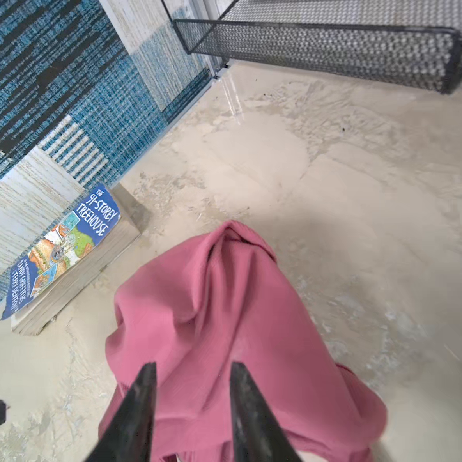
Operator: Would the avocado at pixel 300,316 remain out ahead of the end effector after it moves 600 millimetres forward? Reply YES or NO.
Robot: I can't answer that: there isn't an avocado in the photo.
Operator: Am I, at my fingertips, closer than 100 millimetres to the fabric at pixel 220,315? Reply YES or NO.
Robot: YES
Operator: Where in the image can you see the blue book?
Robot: 66,252
